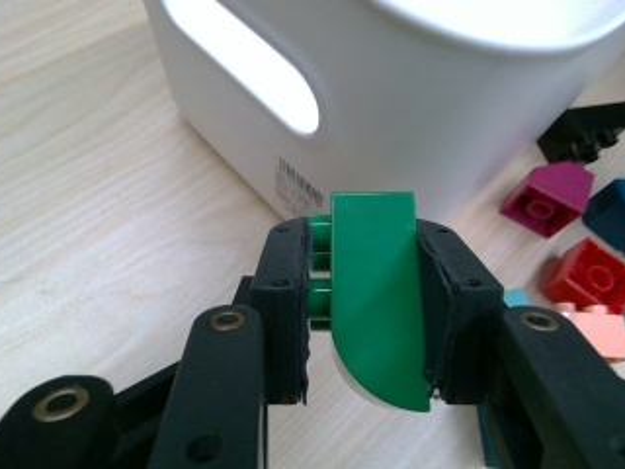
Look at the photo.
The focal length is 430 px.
Physically, the green block at [377, 327] is about 1.9 inches in length.
To fit around the green block at [377, 327], the fingers should spread 0.8 inches.
Relative to the camera, the green block at [377, 327] sits at a depth of 3.6 inches.
